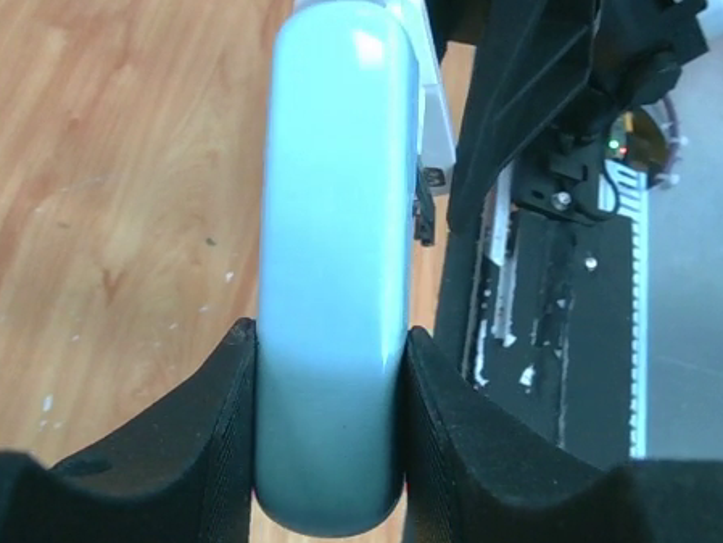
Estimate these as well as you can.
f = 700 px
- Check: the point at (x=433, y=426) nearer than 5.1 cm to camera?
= no
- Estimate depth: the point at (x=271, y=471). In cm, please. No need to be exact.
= 12
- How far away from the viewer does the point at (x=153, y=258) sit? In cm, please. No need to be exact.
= 42
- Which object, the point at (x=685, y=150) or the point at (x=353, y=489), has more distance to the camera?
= point at (x=685, y=150)
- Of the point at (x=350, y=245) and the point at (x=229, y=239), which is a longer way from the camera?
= point at (x=229, y=239)
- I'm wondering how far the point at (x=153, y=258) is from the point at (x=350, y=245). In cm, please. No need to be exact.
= 32
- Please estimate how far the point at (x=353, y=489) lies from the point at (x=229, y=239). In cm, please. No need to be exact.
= 33
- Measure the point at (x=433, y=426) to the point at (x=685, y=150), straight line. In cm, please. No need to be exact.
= 59
